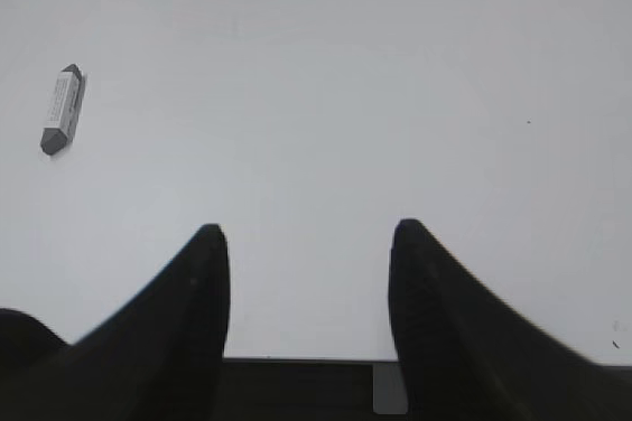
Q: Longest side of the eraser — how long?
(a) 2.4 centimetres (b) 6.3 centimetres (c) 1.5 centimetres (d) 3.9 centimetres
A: b
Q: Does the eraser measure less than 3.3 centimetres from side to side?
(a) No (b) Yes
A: b
